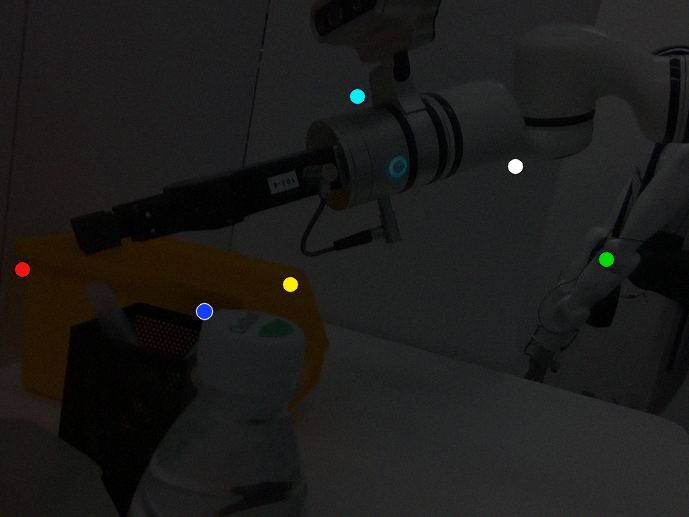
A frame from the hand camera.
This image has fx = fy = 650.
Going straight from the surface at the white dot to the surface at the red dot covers 52.7 centimeters.
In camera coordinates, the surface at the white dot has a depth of 76.3 centimeters.
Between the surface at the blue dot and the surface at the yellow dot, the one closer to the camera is the surface at the blue dot.
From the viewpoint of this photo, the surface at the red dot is 52.9 centimeters away.
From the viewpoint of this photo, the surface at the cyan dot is 80.2 centimeters away.
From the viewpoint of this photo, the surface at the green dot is 164.1 centimeters away.
